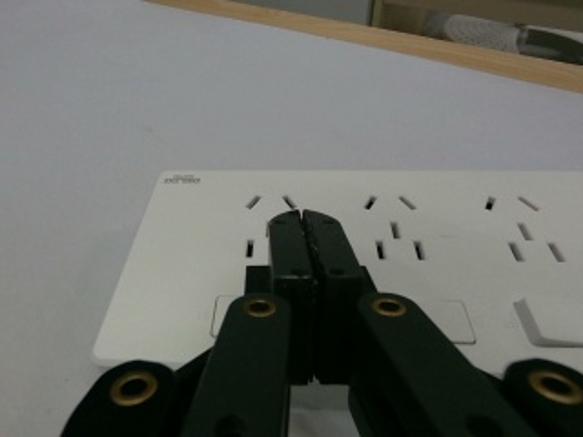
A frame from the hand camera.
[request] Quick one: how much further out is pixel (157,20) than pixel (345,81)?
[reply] Approximately 3.5 inches
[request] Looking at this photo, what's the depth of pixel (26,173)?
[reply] Approximately 8.0 inches
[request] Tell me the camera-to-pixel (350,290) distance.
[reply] Approximately 2.9 inches
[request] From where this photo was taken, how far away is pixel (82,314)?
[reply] Approximately 5.6 inches
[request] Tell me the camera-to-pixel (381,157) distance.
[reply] Approximately 8.3 inches
